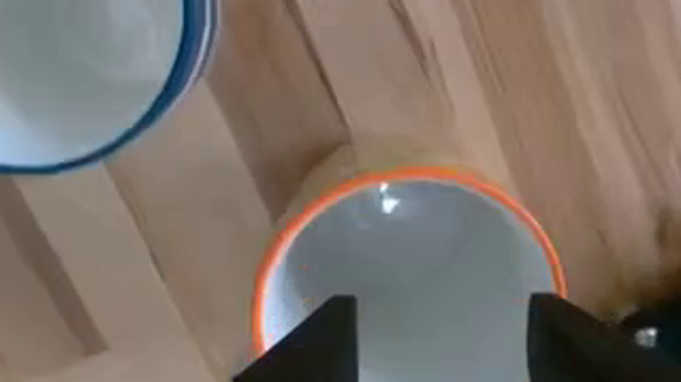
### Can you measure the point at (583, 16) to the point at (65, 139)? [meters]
approximately 0.198 m

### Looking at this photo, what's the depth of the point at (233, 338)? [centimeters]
approximately 30.4 cm

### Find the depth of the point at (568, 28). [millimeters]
approximately 271 mm

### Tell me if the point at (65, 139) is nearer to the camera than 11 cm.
no

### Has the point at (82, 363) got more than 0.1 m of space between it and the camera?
yes

